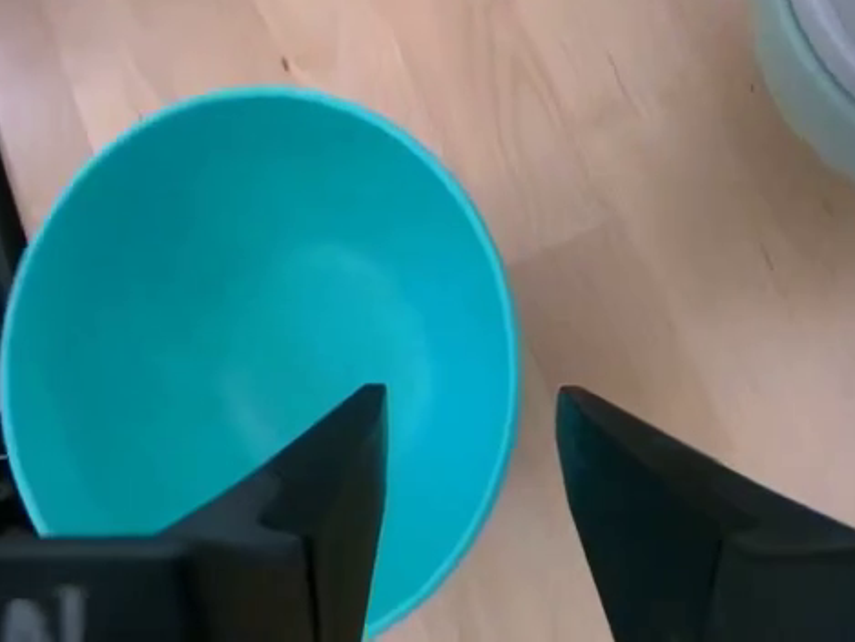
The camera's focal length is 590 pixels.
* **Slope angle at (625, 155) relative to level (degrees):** 0
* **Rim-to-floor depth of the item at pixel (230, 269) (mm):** 65
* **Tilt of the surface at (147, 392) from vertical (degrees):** 29
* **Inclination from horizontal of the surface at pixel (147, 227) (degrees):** 66
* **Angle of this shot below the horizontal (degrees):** 77
